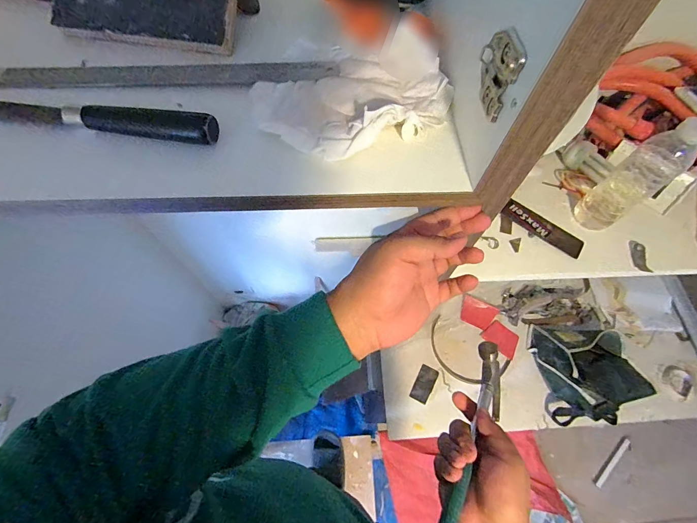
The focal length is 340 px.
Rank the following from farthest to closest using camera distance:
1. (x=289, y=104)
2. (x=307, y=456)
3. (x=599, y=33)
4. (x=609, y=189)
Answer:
(x=307, y=456) > (x=609, y=189) > (x=289, y=104) > (x=599, y=33)

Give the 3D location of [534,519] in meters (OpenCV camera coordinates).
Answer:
(0.862, 1.189, 1.578)

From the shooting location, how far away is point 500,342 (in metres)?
1.02

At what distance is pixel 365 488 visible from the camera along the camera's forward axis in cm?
118.3

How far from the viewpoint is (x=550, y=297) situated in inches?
42.24

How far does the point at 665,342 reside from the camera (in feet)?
3.42

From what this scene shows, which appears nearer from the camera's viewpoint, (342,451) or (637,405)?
(637,405)

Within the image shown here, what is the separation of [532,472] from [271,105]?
1.97 metres

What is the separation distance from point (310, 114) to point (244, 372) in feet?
0.74

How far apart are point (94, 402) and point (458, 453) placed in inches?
12.50

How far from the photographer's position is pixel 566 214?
0.52m

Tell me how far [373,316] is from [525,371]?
0.95 m

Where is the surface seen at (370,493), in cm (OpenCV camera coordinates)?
(7.7, 78.8, 117.7)

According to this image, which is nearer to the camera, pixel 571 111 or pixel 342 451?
pixel 571 111

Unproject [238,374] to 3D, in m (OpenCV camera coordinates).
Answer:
(-0.081, 0.083, 0.254)

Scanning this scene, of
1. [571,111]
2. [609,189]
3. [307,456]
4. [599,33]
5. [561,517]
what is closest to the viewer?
[599,33]

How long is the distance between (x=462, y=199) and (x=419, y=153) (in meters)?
0.06

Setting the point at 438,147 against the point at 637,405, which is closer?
the point at 438,147

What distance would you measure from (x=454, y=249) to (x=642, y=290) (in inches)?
49.84

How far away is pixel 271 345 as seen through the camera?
0.841 ft

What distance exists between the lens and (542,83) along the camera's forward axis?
192 millimetres

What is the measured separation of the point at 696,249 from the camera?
1.669 feet

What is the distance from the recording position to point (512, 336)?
102.9 centimetres
